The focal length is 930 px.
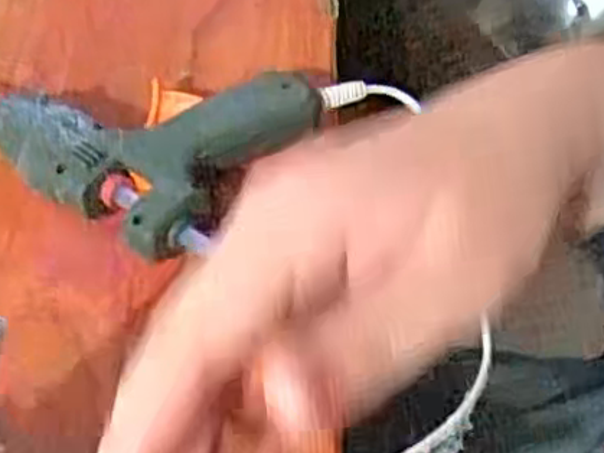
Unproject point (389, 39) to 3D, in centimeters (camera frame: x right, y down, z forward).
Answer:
(10.3, -21.7, 108.6)

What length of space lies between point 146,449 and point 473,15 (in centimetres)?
95.9

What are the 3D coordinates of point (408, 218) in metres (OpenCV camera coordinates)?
(0.025, -0.002, 0.218)

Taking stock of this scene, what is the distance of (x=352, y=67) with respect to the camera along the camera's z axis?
1.112m

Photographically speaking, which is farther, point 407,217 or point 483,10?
point 483,10

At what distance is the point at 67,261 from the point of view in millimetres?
379

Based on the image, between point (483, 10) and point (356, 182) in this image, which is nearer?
point (356, 182)

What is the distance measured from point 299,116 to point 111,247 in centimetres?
10.4

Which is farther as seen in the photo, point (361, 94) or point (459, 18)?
point (459, 18)

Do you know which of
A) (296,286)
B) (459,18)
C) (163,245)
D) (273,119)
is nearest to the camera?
(296,286)

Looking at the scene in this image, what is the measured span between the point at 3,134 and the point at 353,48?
0.729 metres

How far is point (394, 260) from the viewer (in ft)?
0.696

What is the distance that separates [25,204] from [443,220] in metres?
0.233

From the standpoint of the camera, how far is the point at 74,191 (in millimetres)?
381

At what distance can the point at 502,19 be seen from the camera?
1101mm

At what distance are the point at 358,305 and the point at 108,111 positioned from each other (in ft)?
0.869

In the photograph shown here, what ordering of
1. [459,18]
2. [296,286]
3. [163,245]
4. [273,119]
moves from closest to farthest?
[296,286] < [163,245] < [273,119] < [459,18]

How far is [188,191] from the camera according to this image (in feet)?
1.233

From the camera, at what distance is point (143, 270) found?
1.212 ft

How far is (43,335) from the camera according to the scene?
14.22 inches

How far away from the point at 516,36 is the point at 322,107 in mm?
771

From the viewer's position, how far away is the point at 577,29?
3.680 ft

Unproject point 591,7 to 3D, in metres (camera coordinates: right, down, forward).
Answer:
(0.350, -0.264, 1.117)
